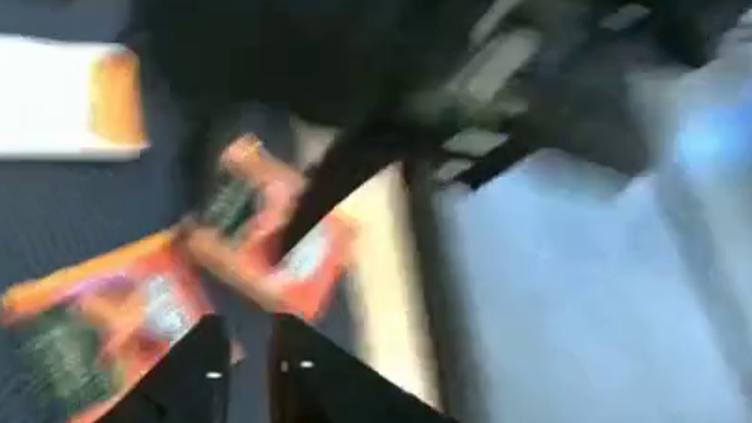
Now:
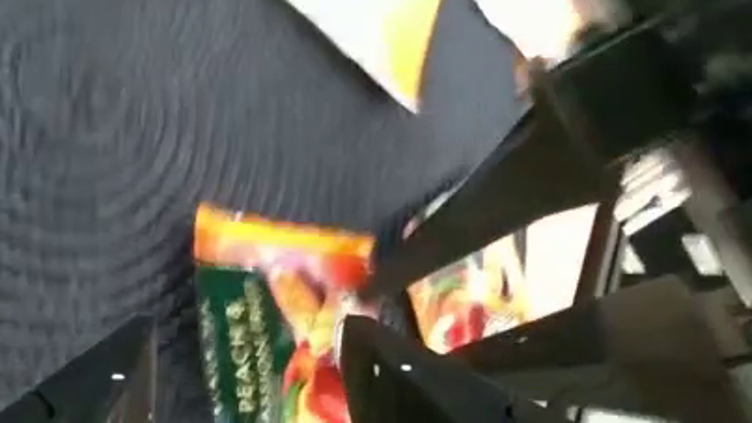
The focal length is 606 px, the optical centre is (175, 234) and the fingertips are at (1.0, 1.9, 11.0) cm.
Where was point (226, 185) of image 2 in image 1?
[20, 273]
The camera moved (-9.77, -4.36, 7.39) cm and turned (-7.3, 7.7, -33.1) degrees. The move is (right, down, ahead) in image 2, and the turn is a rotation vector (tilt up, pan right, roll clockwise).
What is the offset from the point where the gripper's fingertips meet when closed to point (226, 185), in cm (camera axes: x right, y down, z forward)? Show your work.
Same point in image 1: (20, 273)
Lens distortion: small
Corrected for the turn = (20, 273) rotated by (7.3, -7.7, 33.1) degrees = (-41, 80)
Shift in x = -41 − 226 = -267 px
Pixels from centre = -41 − 175 = -216 px
Depth = (focal length × move right − pixels from centre × move ahead) ÷ shift = (606 × (-9.77) − (-216) × 7.39) ÷ (-267) = (-5920.62 − (-1596.24)) ÷ (-267) = -4324.38 ÷ (-267) = 16.2 cm
Right of the camera = (x − centre x) × depth ÷ focal length = (226 − 175) × 16.2 ÷ 606 = 1.4 cm
Down from the camera = (y − centre y) × depth ÷ focal length = (185 − 234) × 16.2 ÷ 606 = -1.3 cm
From the fingertips = (right, down, depth) − fingertips = (1.4, -1.3, 16.2) − (1.0, 1.9, 11.0) = (0.4, -3.2, 5.2) cm
Between the fingers? no
